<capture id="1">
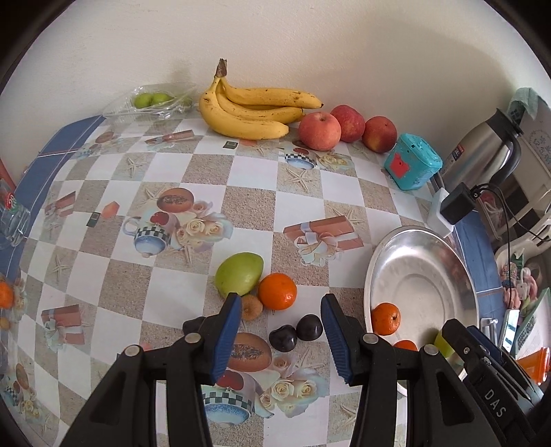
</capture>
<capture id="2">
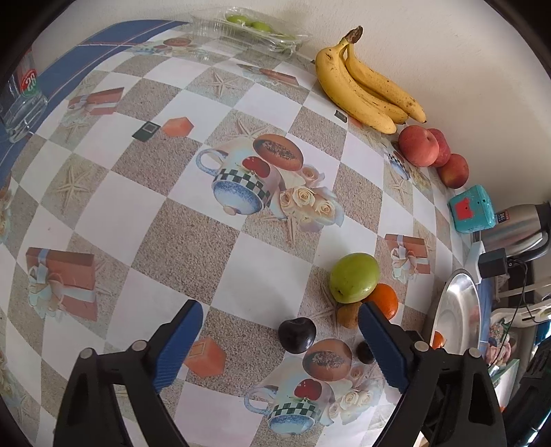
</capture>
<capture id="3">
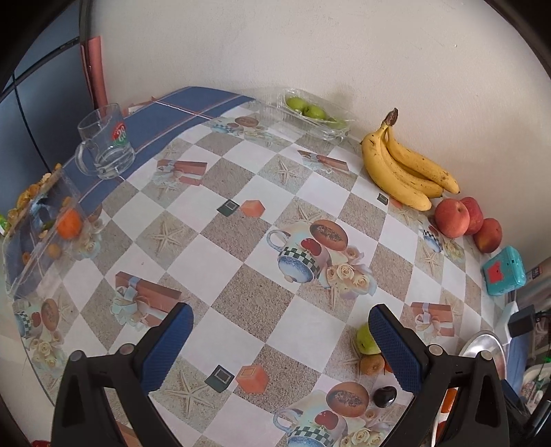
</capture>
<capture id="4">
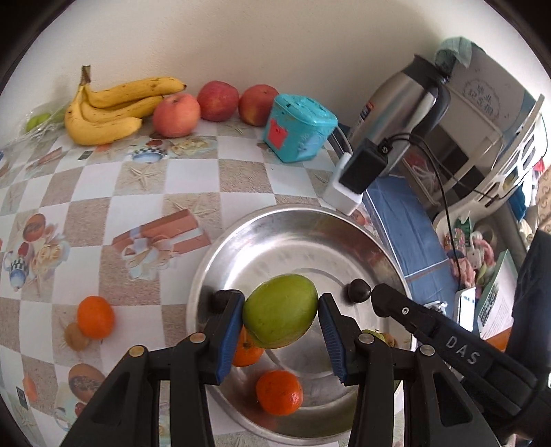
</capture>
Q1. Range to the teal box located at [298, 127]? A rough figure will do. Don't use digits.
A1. twenty-five centimetres

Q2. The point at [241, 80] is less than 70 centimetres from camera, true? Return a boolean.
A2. true

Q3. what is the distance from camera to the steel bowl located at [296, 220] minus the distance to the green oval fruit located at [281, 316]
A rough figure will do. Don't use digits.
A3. twelve centimetres

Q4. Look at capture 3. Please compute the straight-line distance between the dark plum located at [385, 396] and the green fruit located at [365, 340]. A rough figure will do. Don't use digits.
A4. seven centimetres

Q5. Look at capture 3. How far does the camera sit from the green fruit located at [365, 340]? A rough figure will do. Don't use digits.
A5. eighteen centimetres

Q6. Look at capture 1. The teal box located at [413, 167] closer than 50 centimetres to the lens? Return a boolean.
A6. true

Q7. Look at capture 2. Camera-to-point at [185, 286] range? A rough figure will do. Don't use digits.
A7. fourteen centimetres

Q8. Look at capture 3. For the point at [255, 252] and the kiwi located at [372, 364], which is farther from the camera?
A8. the point at [255, 252]

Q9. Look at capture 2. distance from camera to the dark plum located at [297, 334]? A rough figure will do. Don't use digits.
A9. fourteen centimetres

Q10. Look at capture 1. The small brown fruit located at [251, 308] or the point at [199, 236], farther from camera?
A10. the point at [199, 236]

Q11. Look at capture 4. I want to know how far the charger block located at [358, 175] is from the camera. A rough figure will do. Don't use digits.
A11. twenty-five centimetres

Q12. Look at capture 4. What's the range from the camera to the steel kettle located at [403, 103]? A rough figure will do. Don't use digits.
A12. twenty-seven centimetres

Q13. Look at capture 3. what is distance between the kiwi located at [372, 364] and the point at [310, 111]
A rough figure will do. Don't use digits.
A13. forty-five centimetres

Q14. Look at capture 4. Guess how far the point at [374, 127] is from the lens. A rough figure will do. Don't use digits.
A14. thirty-three centimetres

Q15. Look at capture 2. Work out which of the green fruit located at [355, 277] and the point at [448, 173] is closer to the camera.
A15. the green fruit located at [355, 277]

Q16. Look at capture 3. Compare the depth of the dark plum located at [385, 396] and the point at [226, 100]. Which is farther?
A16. the point at [226, 100]

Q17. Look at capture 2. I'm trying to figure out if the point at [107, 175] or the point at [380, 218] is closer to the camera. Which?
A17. the point at [107, 175]

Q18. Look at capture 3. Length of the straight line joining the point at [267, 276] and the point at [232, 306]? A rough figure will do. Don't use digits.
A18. five centimetres

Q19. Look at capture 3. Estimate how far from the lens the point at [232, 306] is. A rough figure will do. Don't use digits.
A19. twenty-one centimetres

